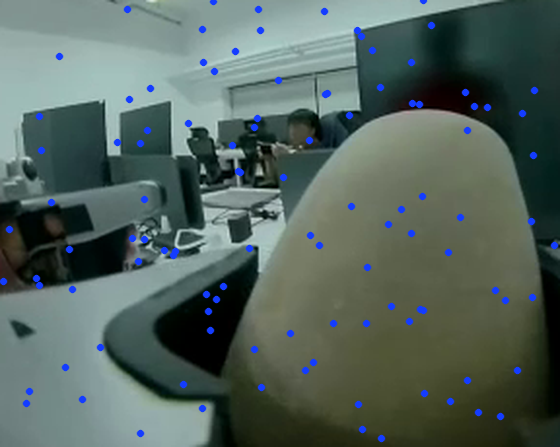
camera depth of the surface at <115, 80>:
412cm
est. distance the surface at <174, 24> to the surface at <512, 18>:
579cm
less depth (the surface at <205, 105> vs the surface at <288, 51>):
the surface at <288, 51>
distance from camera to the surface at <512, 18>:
23cm
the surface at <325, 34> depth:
305cm
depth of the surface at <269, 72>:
401cm
